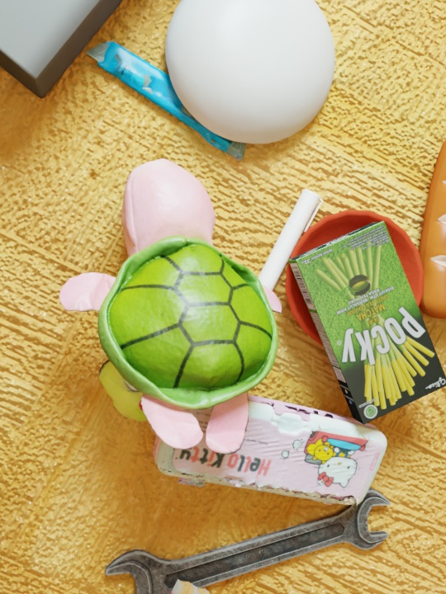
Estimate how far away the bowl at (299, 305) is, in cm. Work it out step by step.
Opposite edges: (286, 298), (417, 248)
True size parallel to the image plane ≈ 12.2 cm
Size in pixels = sqrt((417 - 286)^2 + (298 - 248)^2) = 140 px
Focal length ≈ 760 px
Distance = focal length * true size / size in pixels = 760 * 12.2 / 140 = 66.2 cm
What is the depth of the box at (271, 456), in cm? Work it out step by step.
Opposite edges: (154, 441), (377, 472)
True size parallel to the image plane ≈ 18.8 cm
Size in pixels = sqrt((377 - 154)^2 + (472 - 441)^2) = 225 px
Distance = focal length * true size / size in pixels = 760 * 18.8 / 225 = 63.5 cm
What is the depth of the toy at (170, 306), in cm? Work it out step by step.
Opposite edges: (149, 162), (232, 452)
True size parallel to the image plane ≈ 23.3 cm
Size in pixels = sqrt((232 - 149)^2 + (452 - 162)^2) = 302 px
Distance = focal length * true size / size in pixels = 760 * 23.3 / 302 = 58.6 cm
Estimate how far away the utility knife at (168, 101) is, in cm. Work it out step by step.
Opposite edges: (95, 46), (244, 151)
True size parallel to the image plane ≈ 15.5 cm
Size in pixels = sqrt((244 - 95)^2 + (151 - 46)^2) = 182 px
Distance = focal length * true size / size in pixels = 760 * 15.5 / 182 = 64.7 cm
